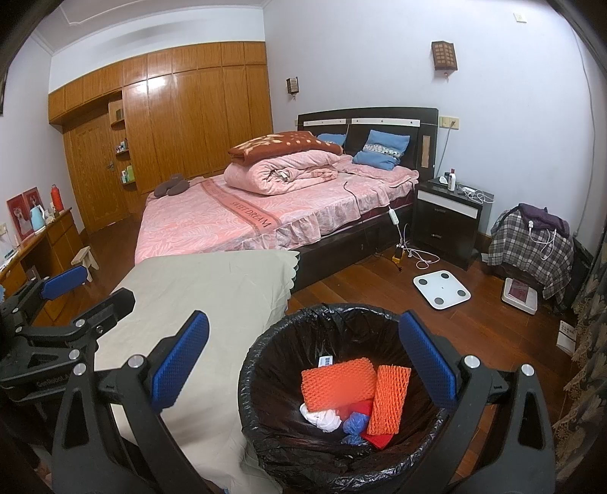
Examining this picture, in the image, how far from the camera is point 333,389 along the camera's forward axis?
365 millimetres

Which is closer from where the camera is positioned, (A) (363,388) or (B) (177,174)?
(A) (363,388)

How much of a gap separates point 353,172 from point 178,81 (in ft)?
9.451

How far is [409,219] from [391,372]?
144.4cm

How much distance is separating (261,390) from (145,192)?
11.375 ft

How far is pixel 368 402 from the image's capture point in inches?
13.33

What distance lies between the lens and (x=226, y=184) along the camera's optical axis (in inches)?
73.62

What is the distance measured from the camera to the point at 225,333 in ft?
1.444

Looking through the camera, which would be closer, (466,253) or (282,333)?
(282,333)

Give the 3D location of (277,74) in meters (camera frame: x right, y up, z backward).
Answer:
(-0.401, 2.650, -2.788)

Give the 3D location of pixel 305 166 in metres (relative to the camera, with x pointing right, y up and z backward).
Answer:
(0.011, 0.540, -1.453)

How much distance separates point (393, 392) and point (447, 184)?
149.8 centimetres

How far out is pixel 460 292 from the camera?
110.1 cm

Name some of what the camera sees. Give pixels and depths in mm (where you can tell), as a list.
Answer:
- dark nightstand (447, 225): 1300 mm
- white wad (323, 418): 343 mm
- white scale (441, 291): 1140 mm
- black bag (265, 360): 357 mm
- small stool (85, 260)
- pink bed (265, 212): 1177 mm

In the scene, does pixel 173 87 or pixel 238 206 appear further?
pixel 173 87

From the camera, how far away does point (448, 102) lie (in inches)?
48.24

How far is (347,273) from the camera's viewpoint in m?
1.409

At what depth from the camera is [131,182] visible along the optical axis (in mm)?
2683
